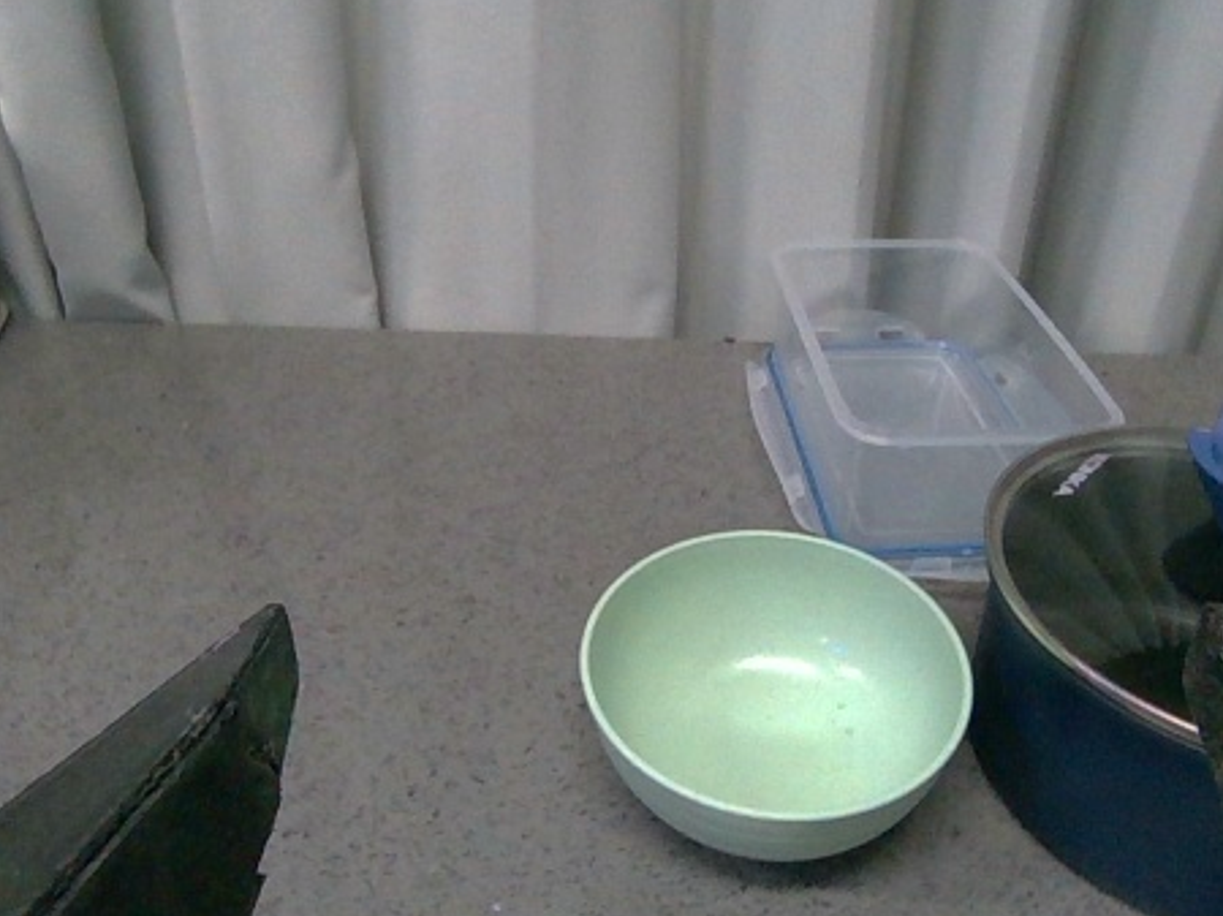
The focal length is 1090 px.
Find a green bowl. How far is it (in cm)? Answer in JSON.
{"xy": [775, 686], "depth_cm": 44.0}
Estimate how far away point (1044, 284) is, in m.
0.71
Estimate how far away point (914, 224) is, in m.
0.69
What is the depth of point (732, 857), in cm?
38.3
